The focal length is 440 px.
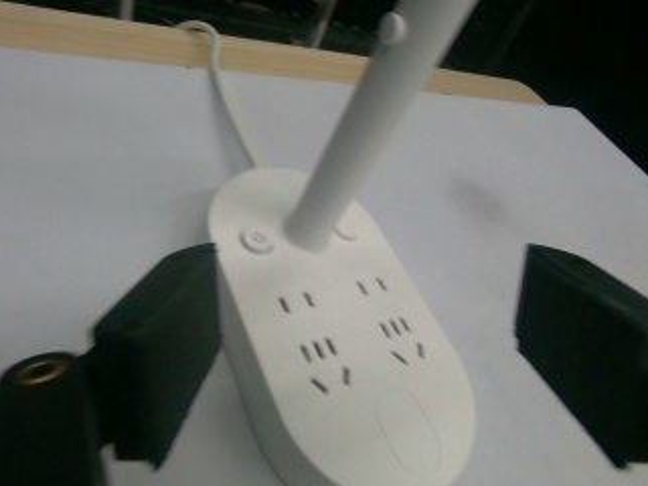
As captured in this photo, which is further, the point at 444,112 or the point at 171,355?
the point at 444,112

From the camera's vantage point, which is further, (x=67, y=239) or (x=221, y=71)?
(x=221, y=71)

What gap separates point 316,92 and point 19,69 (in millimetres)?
218

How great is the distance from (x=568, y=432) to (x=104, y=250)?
27.4 cm

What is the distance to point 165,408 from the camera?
0.072 m

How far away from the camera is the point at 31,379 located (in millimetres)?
61

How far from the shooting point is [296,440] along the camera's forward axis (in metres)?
0.158

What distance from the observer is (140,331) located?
2.57 inches

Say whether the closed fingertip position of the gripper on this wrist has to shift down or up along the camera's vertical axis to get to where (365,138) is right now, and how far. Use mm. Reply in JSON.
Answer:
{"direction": "up", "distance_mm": 49}

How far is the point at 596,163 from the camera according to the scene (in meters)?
0.546

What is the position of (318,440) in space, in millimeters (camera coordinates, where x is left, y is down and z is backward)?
(2, 73, -161)

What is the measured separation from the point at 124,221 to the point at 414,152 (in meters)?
0.252

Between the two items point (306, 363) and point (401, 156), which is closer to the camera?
point (306, 363)

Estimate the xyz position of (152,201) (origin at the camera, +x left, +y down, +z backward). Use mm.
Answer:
(94, -23, -242)

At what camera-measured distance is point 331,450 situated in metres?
0.161

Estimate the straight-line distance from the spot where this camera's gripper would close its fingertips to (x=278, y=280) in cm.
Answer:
9.3

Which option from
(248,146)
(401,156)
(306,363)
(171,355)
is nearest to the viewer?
(171,355)

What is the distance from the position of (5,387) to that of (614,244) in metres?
0.495

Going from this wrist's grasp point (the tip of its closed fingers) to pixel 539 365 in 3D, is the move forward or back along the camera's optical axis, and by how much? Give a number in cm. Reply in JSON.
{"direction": "back", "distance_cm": 2.4}

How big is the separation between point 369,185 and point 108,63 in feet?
0.656

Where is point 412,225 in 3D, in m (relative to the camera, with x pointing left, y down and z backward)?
(-0.064, -0.013, -0.320)

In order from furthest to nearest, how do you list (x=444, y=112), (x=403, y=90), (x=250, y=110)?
(x=444, y=112) > (x=250, y=110) > (x=403, y=90)

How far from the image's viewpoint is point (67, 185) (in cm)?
22.7

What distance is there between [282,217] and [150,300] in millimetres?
154

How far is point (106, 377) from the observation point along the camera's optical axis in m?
0.066

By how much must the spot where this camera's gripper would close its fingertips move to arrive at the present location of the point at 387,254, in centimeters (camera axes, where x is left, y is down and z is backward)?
(-2.4, -0.1, -12.8)

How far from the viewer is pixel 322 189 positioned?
19.4 centimetres
